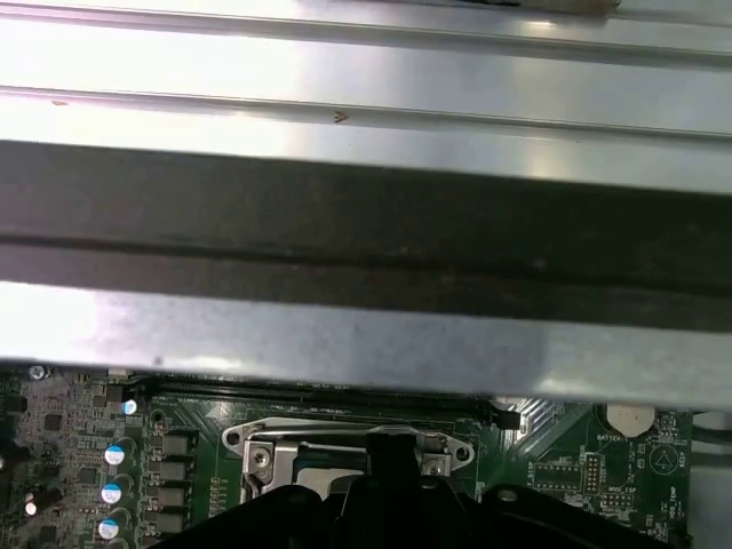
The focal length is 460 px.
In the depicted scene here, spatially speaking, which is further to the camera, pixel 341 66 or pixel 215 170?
pixel 341 66

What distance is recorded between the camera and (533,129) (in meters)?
0.221

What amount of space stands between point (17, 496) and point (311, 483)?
0.121 m

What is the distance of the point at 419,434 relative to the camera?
0.182 metres

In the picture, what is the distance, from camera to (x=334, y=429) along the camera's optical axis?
184 millimetres

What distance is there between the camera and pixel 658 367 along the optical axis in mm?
39

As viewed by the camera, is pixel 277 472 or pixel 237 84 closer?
pixel 277 472

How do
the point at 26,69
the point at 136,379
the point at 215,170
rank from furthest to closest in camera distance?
the point at 26,69 → the point at 136,379 → the point at 215,170

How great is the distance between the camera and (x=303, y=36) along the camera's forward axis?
21.7 centimetres

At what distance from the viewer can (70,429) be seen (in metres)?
0.184

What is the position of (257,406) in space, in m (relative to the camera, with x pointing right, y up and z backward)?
(-0.043, -0.052, -0.185)

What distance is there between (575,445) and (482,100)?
0.162m

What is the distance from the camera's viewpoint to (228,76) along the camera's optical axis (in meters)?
0.218

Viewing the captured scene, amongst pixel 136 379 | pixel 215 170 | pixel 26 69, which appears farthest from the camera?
pixel 26 69

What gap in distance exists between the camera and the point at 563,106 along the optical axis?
0.219m

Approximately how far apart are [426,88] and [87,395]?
204mm

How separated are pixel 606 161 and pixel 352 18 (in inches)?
5.58

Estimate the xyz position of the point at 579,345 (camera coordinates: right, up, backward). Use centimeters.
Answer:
(1.9, -0.6, -3.9)

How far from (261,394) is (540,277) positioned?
0.164m

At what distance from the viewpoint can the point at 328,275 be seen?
0.126ft

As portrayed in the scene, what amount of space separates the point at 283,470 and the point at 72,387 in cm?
9.4

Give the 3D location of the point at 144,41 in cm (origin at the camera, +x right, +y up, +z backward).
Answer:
(-10.5, 11.5, -21.6)

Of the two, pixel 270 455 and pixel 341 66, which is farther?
pixel 341 66
